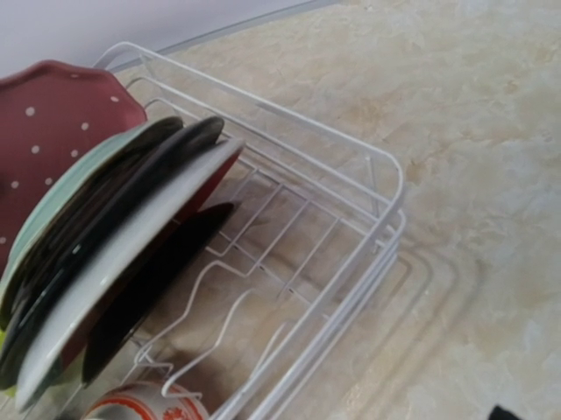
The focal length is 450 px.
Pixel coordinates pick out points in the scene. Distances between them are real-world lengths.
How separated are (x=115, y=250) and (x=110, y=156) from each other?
0.077m

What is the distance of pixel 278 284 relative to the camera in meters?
0.342

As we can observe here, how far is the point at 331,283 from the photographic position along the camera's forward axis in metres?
0.291

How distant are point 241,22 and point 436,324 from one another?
1.403 ft

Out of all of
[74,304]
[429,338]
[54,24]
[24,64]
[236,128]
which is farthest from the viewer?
[24,64]

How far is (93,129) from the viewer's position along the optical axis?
1.101 ft

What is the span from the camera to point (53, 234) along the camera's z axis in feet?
0.702

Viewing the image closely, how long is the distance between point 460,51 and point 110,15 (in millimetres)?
430

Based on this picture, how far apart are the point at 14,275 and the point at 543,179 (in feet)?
1.147

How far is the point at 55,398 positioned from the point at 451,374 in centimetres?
33.8

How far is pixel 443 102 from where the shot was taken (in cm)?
36.1

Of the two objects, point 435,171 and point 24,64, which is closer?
point 435,171

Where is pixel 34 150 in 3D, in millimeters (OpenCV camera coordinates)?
(-184, -46, 315)

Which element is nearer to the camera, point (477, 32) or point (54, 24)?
point (477, 32)

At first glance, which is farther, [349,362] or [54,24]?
[54,24]

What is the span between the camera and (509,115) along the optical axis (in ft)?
1.090

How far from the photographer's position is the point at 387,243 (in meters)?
0.324

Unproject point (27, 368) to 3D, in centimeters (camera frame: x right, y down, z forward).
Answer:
(-11.4, 7.3, 18.3)

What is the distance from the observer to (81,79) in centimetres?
32.1

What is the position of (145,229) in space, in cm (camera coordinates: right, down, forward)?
(-5.4, 0.8, 18.2)

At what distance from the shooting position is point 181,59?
53.0 cm

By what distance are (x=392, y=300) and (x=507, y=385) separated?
9.5 centimetres

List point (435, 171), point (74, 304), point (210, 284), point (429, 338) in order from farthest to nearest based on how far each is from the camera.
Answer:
point (210, 284) → point (435, 171) → point (429, 338) → point (74, 304)
